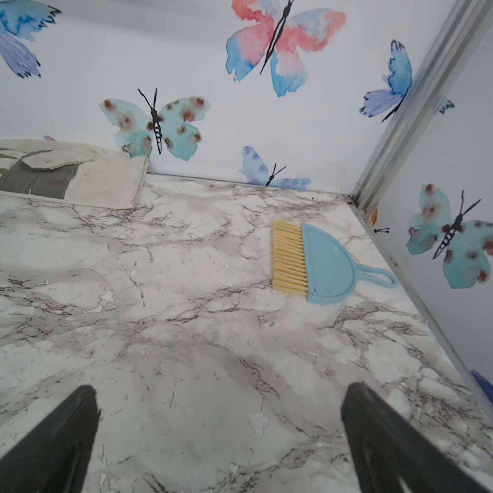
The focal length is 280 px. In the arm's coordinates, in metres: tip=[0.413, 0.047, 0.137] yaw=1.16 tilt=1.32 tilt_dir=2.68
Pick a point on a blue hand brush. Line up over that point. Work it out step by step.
Blue hand brush: pixel (317, 271)
Going straight down, the gripper lands at: (180, 486)
Offset right in the image ≈ 0.146 m
Offset up in the image ≈ 0.194 m
Image right, in the arm's axes = (cos(yaw), sin(yaw)) = (cos(1.16), sin(1.16)) = (0.399, 0.917)
Image up, in the arm's axes = (-sin(yaw), cos(yaw)) = (-0.917, 0.399)
Move = offset right × image right + offset up × image up = 0.146 × (0.399, 0.917) + 0.194 × (-0.917, 0.399) = (-0.120, 0.211) m
Goal = tip + move = (0.413, 0.047) + (-0.120, 0.211) = (0.293, 0.258) m
Length of the move = √((-0.120)² + 0.211²) = 0.243 m
Already lined up (within 0.02 m)? 0.243 ≥ 0.02, so no
